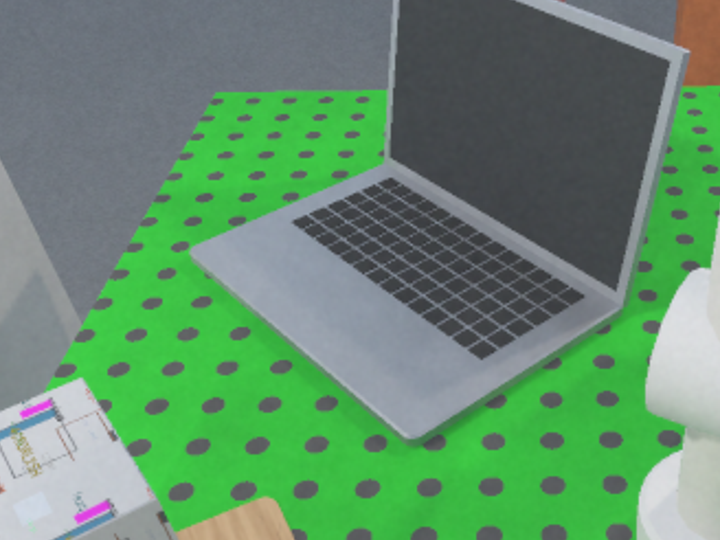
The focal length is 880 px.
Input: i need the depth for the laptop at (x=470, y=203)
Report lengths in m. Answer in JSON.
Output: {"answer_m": 0.811}
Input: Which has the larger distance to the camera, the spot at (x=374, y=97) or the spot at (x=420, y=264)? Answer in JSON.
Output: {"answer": "spot at (x=374, y=97)"}
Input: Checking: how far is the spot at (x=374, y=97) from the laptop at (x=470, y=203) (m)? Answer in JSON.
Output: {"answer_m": 0.293}
